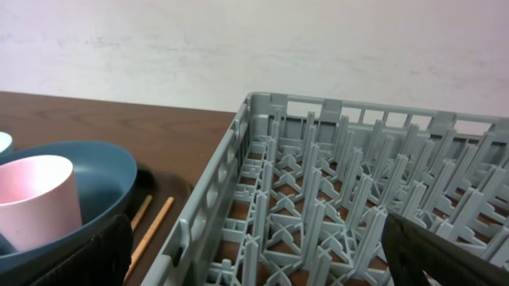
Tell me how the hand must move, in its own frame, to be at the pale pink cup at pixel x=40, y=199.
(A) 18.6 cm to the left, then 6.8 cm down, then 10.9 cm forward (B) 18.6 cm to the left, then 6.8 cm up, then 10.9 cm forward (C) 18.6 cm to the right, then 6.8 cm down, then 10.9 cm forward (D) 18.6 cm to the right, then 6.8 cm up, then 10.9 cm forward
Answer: (A) 18.6 cm to the left, then 6.8 cm down, then 10.9 cm forward
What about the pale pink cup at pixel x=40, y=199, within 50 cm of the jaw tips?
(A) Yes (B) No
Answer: (A) Yes
